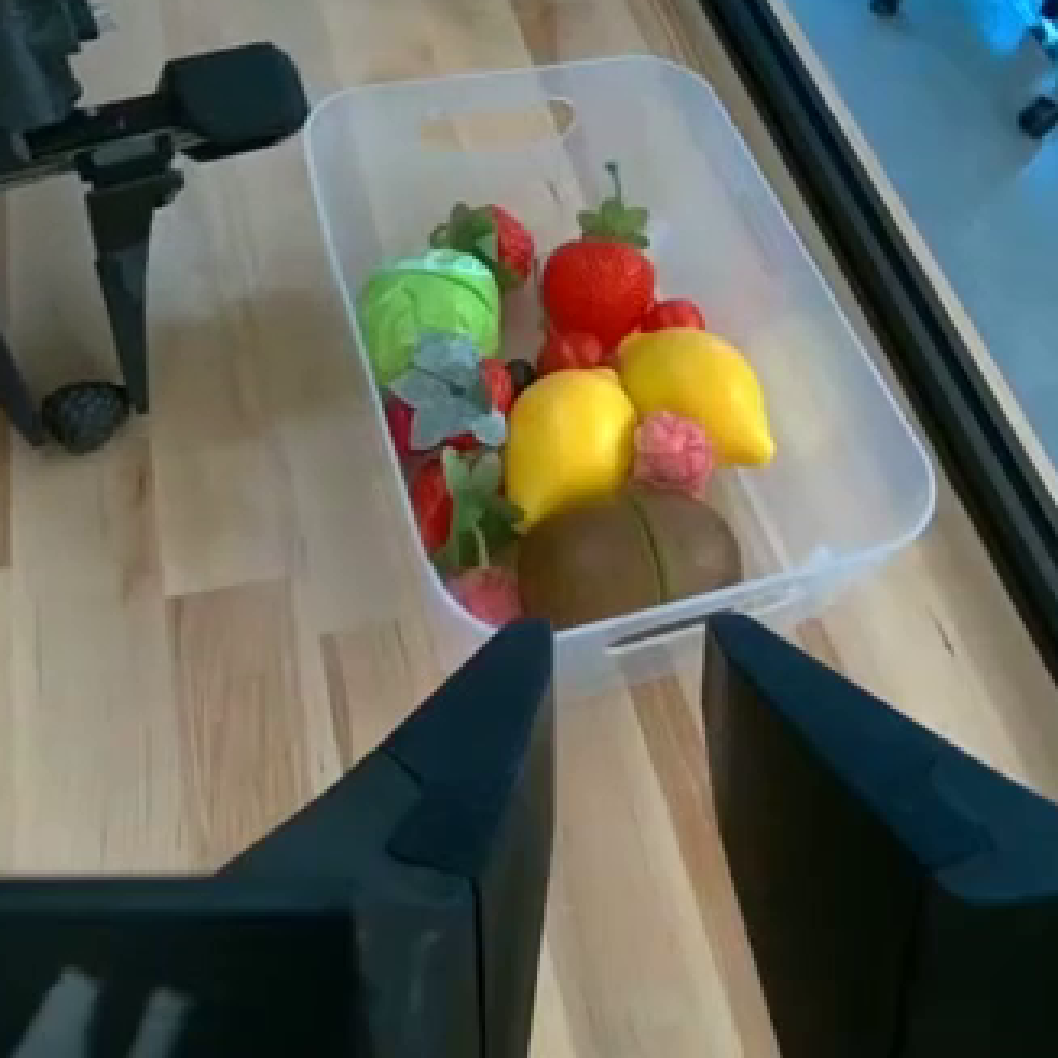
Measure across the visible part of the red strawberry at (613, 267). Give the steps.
Actual span: about 3.2 cm
Edges: (574, 241), (652, 293)
Apparent span = sqrt((652 - 574)^2 + (293 - 241)^2) = 94 px
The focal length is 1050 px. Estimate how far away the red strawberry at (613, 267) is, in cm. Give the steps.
Depth = focal length * actual span / apparent span = 1050 * 3.2 / 94 = 35.7 cm
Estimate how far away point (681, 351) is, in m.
0.330
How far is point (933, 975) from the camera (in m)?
0.057
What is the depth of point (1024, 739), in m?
0.332
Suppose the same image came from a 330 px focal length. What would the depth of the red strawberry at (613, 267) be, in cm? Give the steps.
Depth = focal length * actual span / apparent span = 330 * 3.2 / 94 = 11.2 cm
